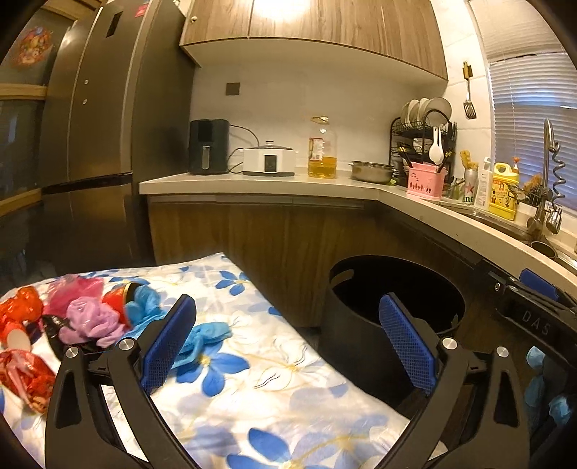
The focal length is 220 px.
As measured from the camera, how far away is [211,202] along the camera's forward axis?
0.83m

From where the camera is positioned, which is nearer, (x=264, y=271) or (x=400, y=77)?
(x=264, y=271)

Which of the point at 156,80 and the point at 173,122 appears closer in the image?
the point at 156,80

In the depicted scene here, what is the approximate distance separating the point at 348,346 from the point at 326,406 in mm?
83

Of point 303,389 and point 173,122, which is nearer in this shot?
point 303,389

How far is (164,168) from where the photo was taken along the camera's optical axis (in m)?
0.98

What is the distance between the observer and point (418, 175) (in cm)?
77.1

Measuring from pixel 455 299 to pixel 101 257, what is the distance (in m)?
1.19

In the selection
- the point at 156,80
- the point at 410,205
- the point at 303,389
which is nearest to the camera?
the point at 303,389

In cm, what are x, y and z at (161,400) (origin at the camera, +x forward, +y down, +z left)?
(16.0, 17.5, 13.4)

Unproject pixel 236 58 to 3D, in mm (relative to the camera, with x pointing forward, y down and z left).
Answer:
(1015, -1076, 308)

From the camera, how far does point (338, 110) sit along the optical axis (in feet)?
4.04

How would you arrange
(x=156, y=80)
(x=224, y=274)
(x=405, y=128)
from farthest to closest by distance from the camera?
(x=405, y=128) → (x=156, y=80) → (x=224, y=274)

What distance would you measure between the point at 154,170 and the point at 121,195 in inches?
10.17

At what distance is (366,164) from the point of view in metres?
1.14

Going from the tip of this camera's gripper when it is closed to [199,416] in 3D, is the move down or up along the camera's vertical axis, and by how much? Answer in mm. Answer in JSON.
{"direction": "down", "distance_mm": 147}

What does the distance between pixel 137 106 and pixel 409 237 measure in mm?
1123

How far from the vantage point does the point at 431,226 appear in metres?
0.53

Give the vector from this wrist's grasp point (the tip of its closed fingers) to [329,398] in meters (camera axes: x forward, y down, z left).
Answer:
(0.064, 0.143, -0.046)

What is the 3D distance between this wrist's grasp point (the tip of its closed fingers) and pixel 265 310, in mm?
256

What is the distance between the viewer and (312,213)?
864 mm

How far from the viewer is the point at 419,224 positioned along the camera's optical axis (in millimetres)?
585

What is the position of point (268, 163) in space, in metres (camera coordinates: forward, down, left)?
(1.008, -0.341, 0.085)

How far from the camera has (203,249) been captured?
888 mm

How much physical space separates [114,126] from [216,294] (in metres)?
0.75

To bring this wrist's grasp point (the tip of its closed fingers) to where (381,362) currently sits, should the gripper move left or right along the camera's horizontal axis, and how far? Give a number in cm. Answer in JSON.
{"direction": "right", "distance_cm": 11.2}

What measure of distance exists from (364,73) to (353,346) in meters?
1.56
